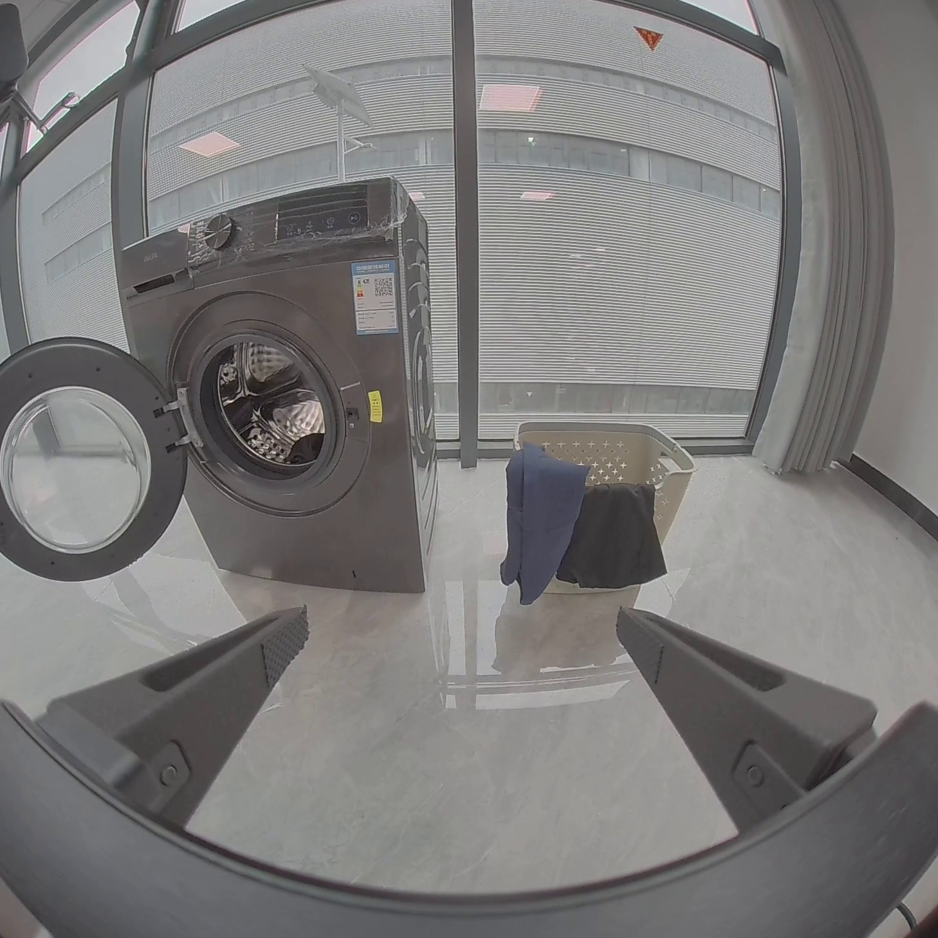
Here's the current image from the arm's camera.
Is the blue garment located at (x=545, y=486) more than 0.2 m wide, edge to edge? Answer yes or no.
No
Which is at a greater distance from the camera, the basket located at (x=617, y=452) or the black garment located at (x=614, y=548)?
The basket
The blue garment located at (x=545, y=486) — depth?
Around 56.5 cm
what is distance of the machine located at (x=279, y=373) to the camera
Around 84.0 cm
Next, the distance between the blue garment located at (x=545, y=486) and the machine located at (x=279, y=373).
Around 74.1 cm
